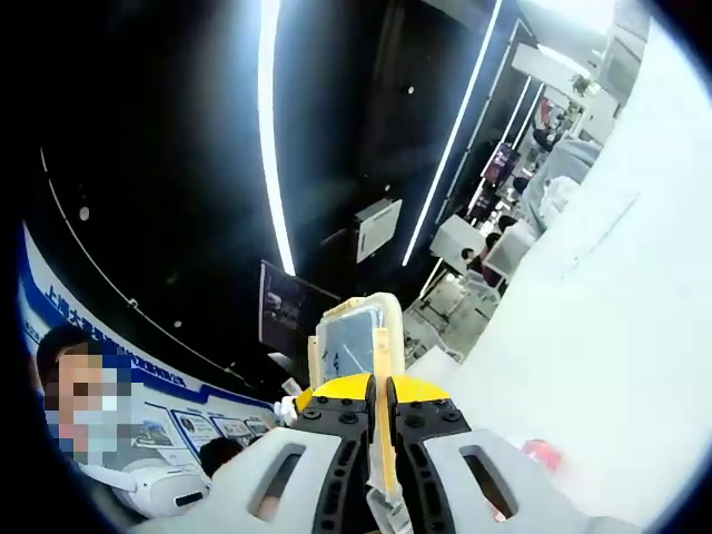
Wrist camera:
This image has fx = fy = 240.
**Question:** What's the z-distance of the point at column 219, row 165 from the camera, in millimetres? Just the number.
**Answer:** 1477

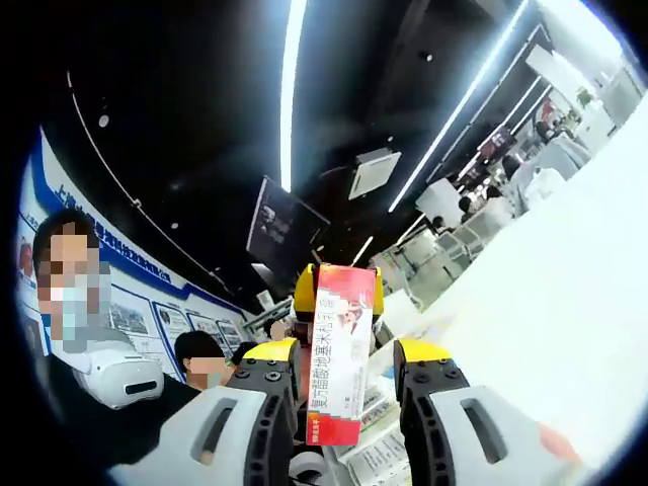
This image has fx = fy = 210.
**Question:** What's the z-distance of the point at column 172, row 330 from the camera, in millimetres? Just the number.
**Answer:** 1482

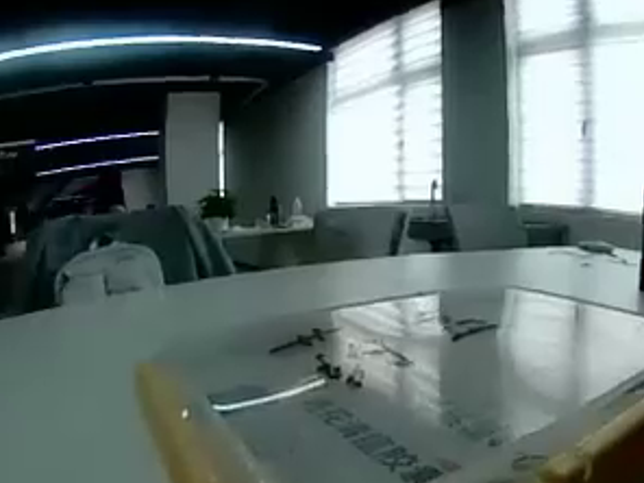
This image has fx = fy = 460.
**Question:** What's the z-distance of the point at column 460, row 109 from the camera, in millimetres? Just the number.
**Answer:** 3182

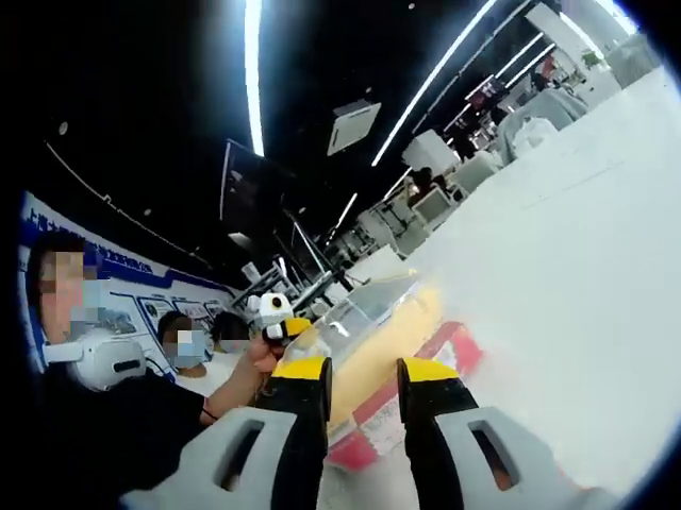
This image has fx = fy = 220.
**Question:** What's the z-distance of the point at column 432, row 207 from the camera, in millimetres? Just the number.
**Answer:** 2601

